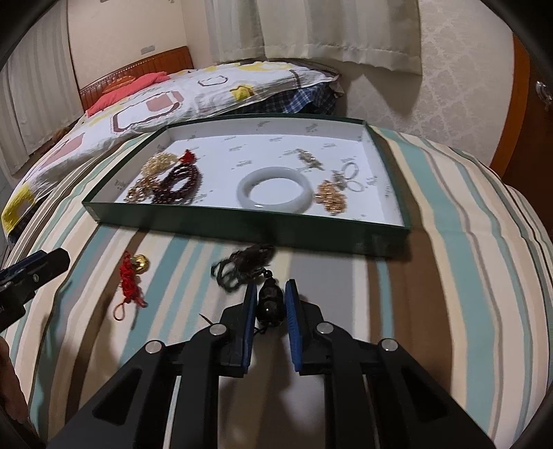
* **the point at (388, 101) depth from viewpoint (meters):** 0.619
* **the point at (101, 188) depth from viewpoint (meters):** 0.209
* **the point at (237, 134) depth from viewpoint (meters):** 0.308
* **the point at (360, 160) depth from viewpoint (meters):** 0.237
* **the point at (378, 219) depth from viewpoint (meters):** 0.172
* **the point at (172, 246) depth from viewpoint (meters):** 0.170
